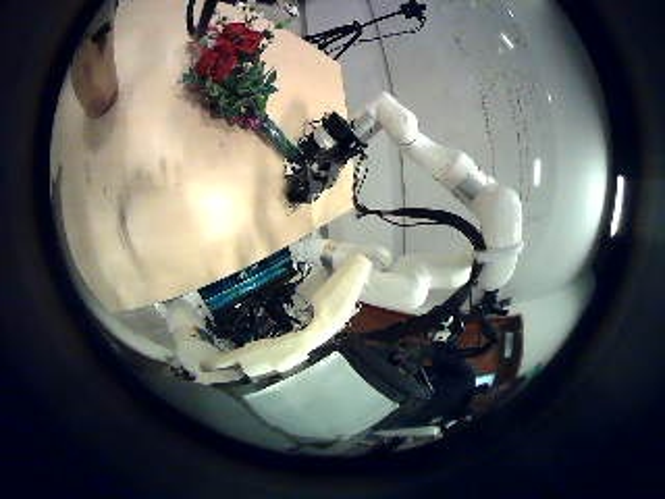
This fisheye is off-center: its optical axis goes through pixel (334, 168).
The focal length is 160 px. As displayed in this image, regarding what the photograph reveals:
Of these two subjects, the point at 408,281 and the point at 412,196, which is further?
the point at 412,196

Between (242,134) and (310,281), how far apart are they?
61.68 inches

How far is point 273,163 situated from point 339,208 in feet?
1.240

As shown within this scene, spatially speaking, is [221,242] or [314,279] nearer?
[221,242]

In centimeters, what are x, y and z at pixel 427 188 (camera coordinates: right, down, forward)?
(64.9, 13.7, 100.6)

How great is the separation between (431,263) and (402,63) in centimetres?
126.7

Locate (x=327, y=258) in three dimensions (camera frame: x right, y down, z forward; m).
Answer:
(-0.023, 0.274, 0.438)

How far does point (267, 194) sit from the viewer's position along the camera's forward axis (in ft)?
1.331

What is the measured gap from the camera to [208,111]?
28.3 cm

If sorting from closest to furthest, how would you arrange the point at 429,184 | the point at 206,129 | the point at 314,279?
1. the point at 206,129
2. the point at 429,184
3. the point at 314,279

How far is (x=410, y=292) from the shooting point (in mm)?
234

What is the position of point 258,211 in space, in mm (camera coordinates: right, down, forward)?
(-199, 111, 379)

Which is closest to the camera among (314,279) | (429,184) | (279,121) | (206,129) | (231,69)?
(231,69)

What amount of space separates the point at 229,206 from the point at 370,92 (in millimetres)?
1209

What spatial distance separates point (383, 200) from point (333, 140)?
97.1 centimetres

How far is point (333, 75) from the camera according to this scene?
712 mm

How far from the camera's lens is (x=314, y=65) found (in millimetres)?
598

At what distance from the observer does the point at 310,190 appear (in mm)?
403

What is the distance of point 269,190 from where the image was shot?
411 millimetres

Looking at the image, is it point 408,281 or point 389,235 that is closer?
point 408,281

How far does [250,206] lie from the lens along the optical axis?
36.2 cm

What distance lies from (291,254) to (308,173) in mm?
304

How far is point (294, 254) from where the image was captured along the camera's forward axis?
0.493m
